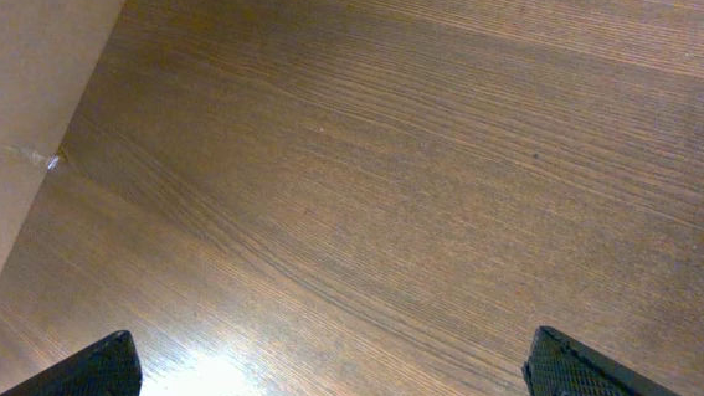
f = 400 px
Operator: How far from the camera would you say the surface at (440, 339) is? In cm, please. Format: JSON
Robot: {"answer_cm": 31.9}
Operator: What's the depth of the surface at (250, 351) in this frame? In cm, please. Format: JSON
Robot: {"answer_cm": 36.8}
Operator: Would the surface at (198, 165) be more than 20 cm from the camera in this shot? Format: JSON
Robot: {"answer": true}
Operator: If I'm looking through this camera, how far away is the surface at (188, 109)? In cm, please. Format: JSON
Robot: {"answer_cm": 45.5}
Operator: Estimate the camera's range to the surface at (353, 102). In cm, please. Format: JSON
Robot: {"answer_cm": 38.9}
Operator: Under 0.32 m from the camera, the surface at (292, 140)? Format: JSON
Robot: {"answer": false}
